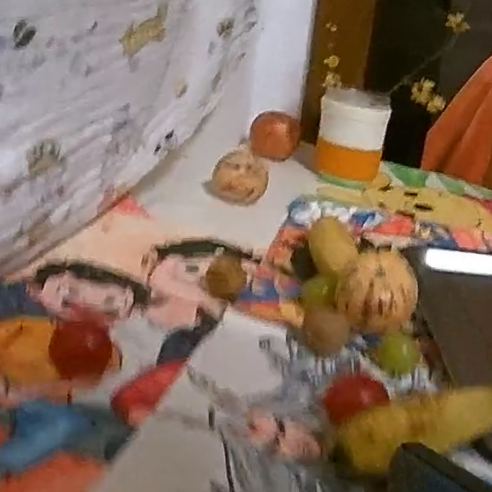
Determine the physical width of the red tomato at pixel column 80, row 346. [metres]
about 0.033 m
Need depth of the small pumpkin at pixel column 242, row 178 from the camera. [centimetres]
about 61.1 cm
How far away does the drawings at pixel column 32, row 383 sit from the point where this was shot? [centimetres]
about 31.0 cm
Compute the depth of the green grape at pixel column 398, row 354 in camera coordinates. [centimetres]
about 36.1 cm
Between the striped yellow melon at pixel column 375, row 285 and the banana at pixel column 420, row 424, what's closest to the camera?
the banana
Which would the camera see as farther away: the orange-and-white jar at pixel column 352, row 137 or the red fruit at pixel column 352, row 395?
the orange-and-white jar
